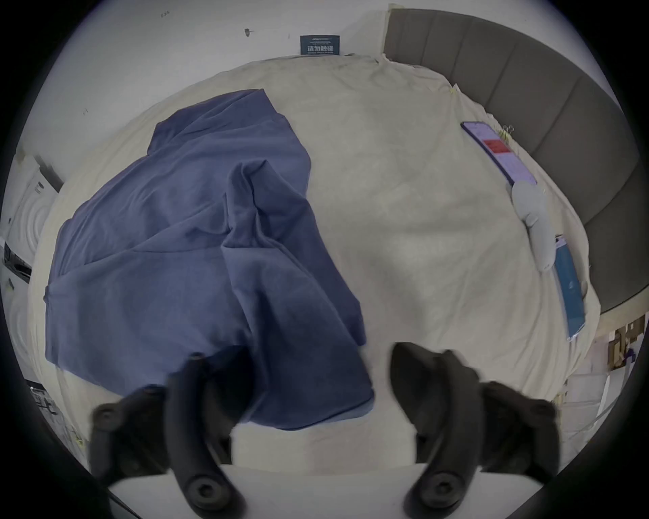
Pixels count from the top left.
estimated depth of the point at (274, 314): 11 cm
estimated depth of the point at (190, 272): 13 cm
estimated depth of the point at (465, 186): 17 cm
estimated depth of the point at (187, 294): 12 cm
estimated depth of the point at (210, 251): 13 cm
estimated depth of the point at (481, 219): 15 cm
